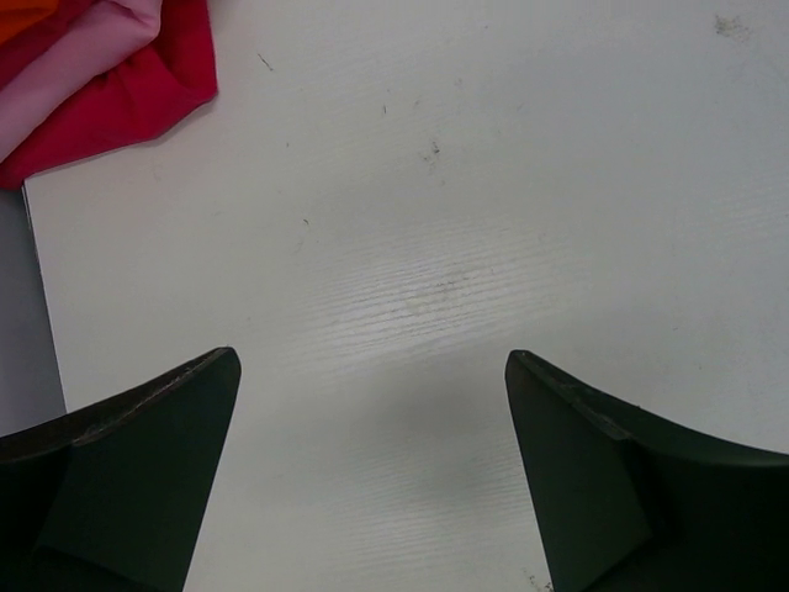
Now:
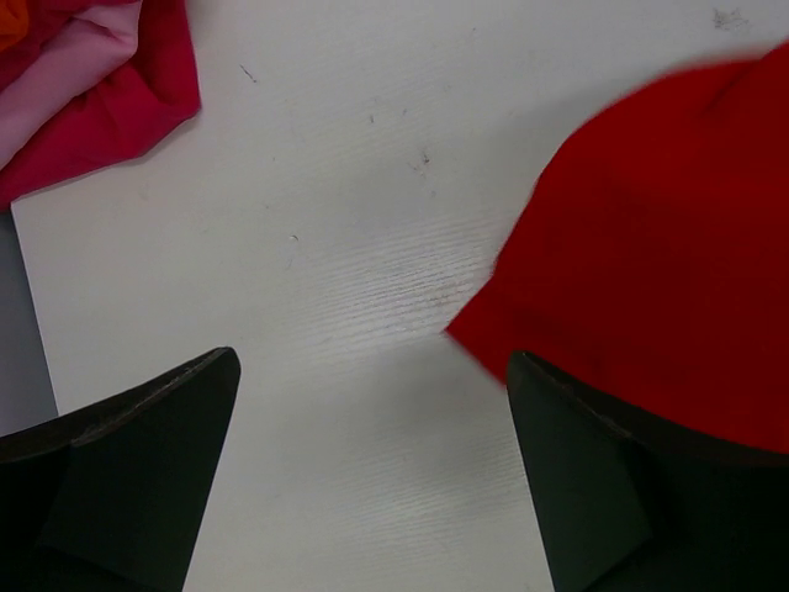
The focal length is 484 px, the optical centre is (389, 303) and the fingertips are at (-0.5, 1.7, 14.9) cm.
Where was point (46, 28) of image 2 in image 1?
[73, 7]
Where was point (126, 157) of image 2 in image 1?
[142, 138]
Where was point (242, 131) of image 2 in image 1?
[257, 116]
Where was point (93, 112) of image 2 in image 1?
[112, 92]
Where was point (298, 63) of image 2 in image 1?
[314, 53]
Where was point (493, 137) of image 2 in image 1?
[502, 130]
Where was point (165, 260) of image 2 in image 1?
[176, 242]
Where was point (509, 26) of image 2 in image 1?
[520, 24]
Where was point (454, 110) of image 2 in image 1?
[464, 103]
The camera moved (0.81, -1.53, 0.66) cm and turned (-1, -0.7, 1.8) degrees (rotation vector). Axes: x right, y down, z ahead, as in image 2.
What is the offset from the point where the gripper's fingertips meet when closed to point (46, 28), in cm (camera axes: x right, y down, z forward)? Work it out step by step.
Match in image 1: (73, 7)
Lens distortion: small
Corrected for the turn = (73, 7) rotated by (1, 0.7, -1.8) degrees = (69, 8)
Disparity in x = 69 - 46 = 23 px
Pixels from centre = 69 - 389 = -320 px
Depth = (focal length * move right - pixels from centre * move ahead) / disparity = (484 * 0.81 - (-320) * 0.66) / 23 = (392.04 - (-211.2)) / 23 = 603.24 / 23 = 26.2 cm
Right of the camera: about -18.9 cm
Down from the camera: about -15.1 cm
Offset = (right, down, depth) - fingertips = (-18.9, -15.1, 26.2) - (-0.5, 1.7, 14.9) = (-18.4, -16.8, 11.3) cm
If I closed now, would that point be between the fingertips? no
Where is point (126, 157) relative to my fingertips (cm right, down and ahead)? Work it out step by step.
Match in image 1: (142, 138)
Lens distortion: small
Corrected for the turn = (142, 138) rotated by (1, 0.7, -1.8) degrees = (143, 137)
Disparity in y = 137 - 157 = -20 px
Pixels from centre = 137 - 303 = -166 px
Depth = (focal length * move down - pixels from centre * move ahead) / disparity = (484 * (-1.53) - (-166) * 0.66) / (-20) = (-740.52 - (-109.56)) / (-20) = -630.96 / (-20) = 31.5 cm
Right of the camera: about -17.3 cm
Down from the camera: about -9.7 cm
Offset = (right, down, depth) - fingertips = (-17.3, -9.7, 31.5) - (-0.5, 1.7, 14.9) = (-16.8, -11.4, 16.6) cm
If I closed now, would that point be between the fingertips? no
